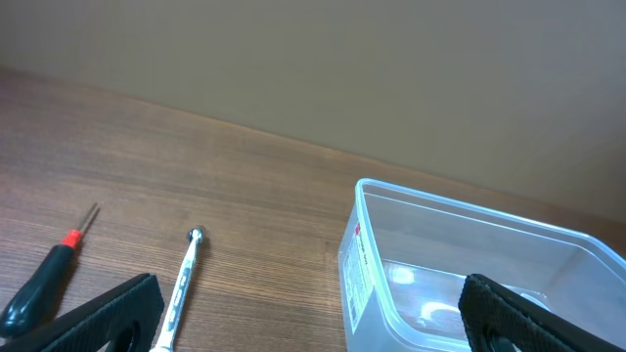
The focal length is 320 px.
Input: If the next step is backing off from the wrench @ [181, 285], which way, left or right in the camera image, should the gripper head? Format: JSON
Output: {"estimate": "right"}
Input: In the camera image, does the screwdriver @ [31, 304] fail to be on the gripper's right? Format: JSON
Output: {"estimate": "yes"}
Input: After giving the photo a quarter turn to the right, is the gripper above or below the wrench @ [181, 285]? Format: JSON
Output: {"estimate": "below"}
